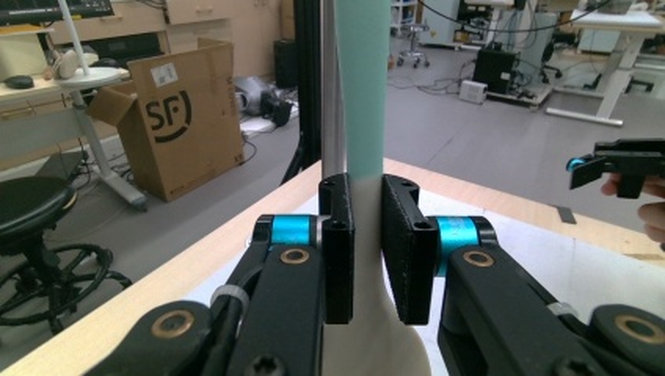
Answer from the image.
Q1. Depth check: which is nearer the camera, the spatula located at (361, 86) or point (207, 28)?
A1. spatula located at (361, 86)

Q2. In this image, is point (574, 224) over 10 in away from the camera? Yes or no?
A2. Yes

Q3. How far does point (41, 274) lie from the point of view of this shot? [inches] Just the number.
A3. 40.1

Q4. Which one is more in the foreground, point (35, 72) or point (7, 149)?
A4. point (35, 72)

Q5. Would you say point (27, 61) sits under 38 in away from the camera? Yes or no?
A5. No

